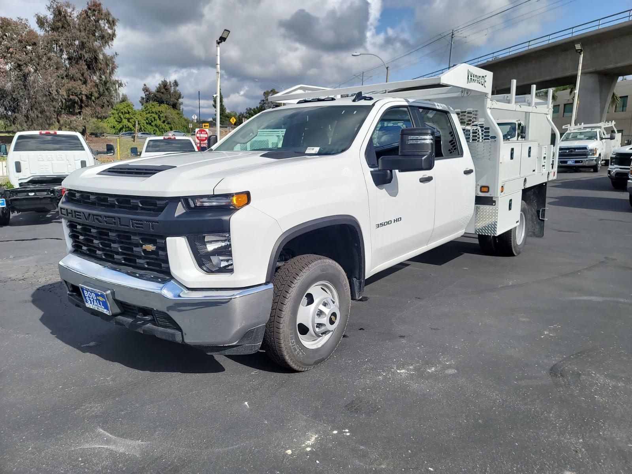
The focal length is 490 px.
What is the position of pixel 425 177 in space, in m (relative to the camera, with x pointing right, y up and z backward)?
(1.03, 0.56, -4.64)

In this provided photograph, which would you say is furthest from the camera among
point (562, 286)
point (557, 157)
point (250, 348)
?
point (557, 157)

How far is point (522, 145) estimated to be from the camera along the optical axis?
6.59 metres

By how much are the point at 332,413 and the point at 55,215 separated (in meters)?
11.0

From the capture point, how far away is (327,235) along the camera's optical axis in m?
3.93

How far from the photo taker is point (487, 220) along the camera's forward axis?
604cm

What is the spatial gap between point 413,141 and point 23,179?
9.70 meters

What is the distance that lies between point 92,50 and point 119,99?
13.0ft

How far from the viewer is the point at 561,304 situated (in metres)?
5.17

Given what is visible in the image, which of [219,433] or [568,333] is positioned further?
[568,333]

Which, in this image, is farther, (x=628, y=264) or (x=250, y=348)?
(x=628, y=264)

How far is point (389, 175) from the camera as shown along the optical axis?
4.09m

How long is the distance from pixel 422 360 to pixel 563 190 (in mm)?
15769

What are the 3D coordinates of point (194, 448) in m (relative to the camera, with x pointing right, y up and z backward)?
(-0.68, -1.18, -2.75)

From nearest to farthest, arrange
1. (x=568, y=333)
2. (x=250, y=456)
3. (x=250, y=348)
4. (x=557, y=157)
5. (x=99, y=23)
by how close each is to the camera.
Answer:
(x=250, y=456)
(x=250, y=348)
(x=568, y=333)
(x=557, y=157)
(x=99, y=23)

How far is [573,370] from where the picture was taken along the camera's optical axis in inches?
145

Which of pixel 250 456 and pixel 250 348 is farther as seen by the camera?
pixel 250 348

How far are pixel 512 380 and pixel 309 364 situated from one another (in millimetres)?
1455

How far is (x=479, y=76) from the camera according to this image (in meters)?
5.94

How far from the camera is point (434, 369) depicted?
12.1 ft

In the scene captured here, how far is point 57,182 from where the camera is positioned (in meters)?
10.4

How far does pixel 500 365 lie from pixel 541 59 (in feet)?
148

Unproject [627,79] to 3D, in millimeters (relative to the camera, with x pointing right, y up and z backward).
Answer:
(35802, 18072, -56812)
